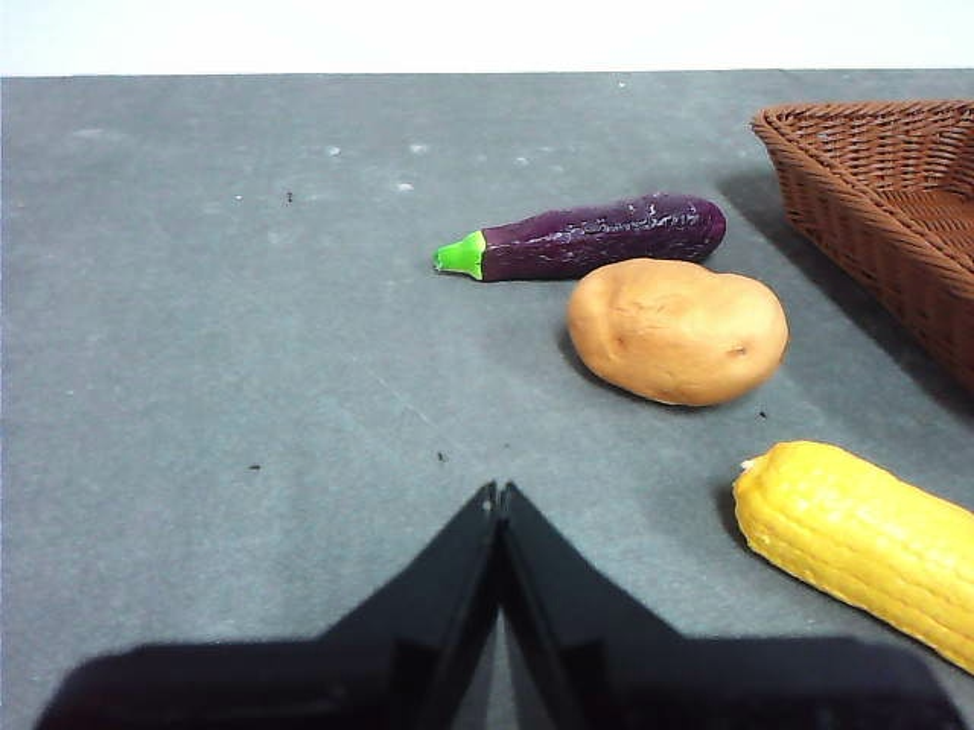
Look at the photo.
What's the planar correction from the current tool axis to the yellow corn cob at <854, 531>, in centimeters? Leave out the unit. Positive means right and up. (11, -5)
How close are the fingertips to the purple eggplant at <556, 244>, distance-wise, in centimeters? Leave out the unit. 27
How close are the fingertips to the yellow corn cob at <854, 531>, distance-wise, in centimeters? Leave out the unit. 15
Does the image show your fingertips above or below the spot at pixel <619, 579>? above
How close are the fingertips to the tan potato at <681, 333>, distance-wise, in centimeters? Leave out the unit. 17
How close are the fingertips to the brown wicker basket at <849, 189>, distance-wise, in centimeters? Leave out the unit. 32
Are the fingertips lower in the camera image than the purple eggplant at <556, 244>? yes
